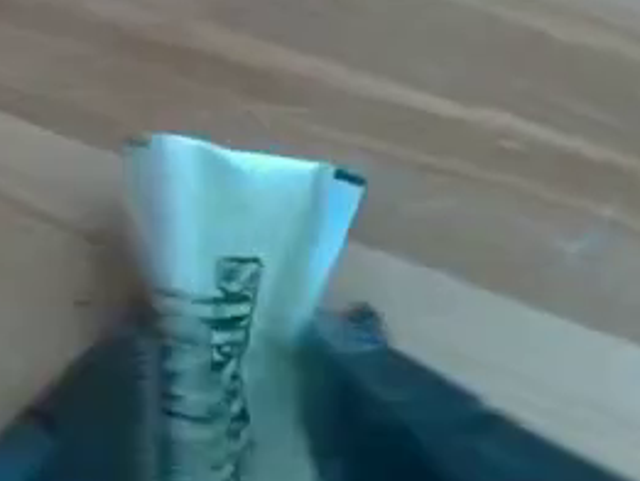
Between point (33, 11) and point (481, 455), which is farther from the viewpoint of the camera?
point (33, 11)

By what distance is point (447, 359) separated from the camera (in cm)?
11.7

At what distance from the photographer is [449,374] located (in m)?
0.12

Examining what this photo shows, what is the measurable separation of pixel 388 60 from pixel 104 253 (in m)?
0.04

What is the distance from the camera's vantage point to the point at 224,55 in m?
0.10

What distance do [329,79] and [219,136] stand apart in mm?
16

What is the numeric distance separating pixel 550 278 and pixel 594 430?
25 mm

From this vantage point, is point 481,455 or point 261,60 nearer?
point 481,455

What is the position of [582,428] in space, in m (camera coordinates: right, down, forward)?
(0.036, 0.027, 0.125)

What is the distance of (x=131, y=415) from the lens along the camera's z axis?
7.4 centimetres

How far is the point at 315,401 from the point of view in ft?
0.32

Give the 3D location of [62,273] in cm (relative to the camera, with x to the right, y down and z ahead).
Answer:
(-3.5, 0.5, 10.4)

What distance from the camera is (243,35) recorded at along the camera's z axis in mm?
98

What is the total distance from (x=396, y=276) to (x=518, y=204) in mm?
18

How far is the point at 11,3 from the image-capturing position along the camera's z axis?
92mm

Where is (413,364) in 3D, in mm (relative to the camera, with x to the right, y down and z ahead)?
(10, 13, 91)

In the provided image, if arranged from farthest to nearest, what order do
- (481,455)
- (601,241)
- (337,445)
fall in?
(601,241)
(337,445)
(481,455)

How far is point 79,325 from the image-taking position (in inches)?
4.18

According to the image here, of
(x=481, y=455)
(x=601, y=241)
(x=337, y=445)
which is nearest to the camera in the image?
(x=481, y=455)

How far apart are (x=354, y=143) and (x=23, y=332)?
2.02 inches

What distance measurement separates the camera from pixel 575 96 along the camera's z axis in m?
0.11
